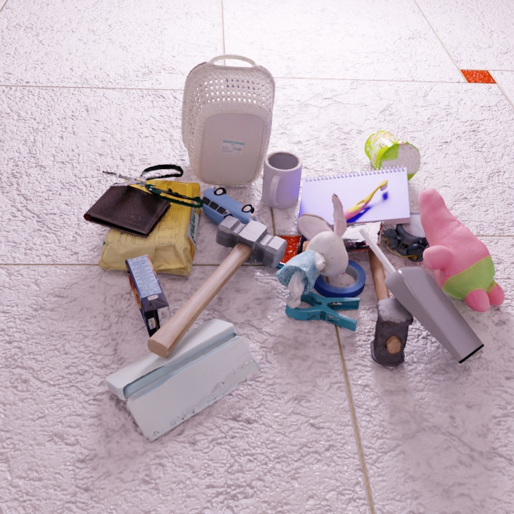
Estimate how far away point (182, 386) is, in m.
0.913
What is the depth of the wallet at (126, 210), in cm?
113.3
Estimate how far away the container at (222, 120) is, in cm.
130.2
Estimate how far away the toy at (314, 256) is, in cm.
109.1
